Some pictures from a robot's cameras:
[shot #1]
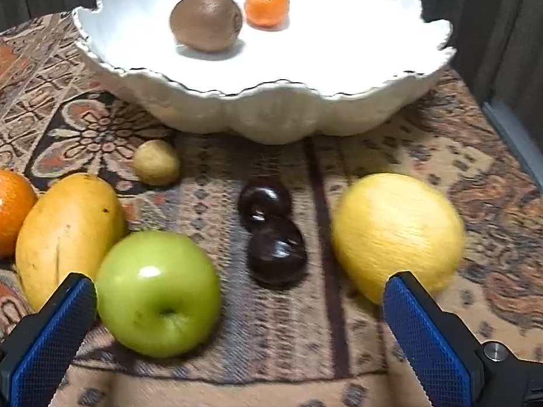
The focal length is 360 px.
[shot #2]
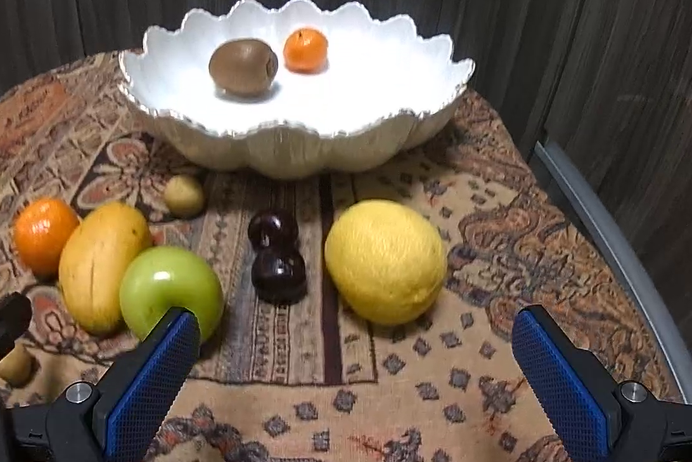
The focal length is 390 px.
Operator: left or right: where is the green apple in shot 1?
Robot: left
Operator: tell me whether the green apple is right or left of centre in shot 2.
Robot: left
